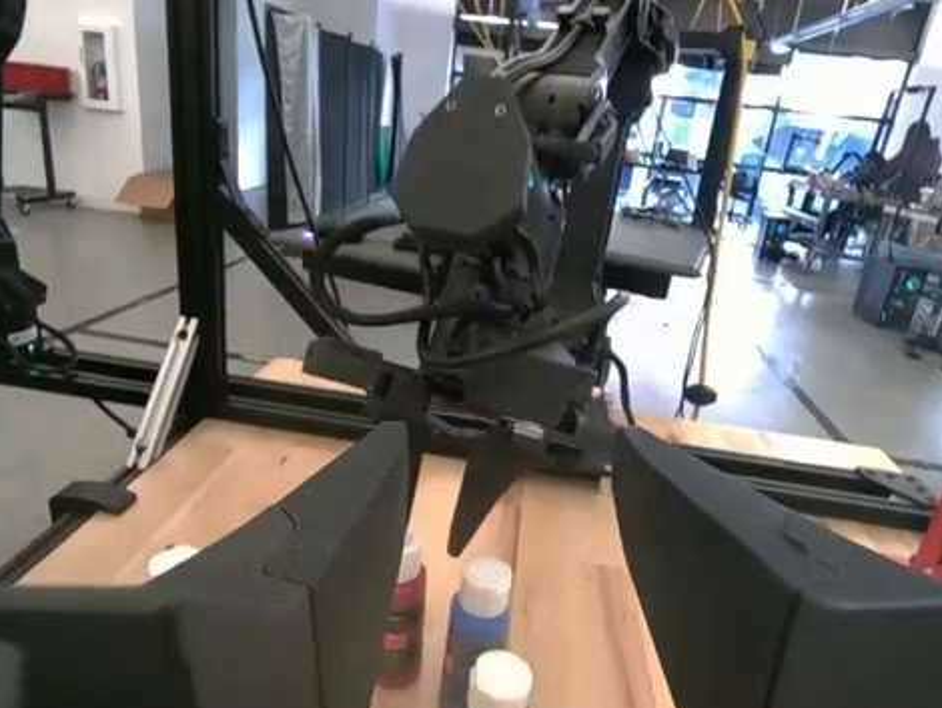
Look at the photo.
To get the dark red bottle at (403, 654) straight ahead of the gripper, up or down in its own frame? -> down
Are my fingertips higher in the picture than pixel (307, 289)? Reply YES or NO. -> NO
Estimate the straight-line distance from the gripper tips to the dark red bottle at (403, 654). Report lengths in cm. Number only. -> 31.1
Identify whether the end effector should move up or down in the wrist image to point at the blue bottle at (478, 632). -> down
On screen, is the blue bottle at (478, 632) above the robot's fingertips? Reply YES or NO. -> NO
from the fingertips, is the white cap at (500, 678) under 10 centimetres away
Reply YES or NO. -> NO
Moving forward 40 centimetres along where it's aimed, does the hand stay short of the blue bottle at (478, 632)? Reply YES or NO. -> NO
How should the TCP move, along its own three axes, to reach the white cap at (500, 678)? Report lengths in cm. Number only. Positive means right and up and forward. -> 0.8, -17.0, 11.9
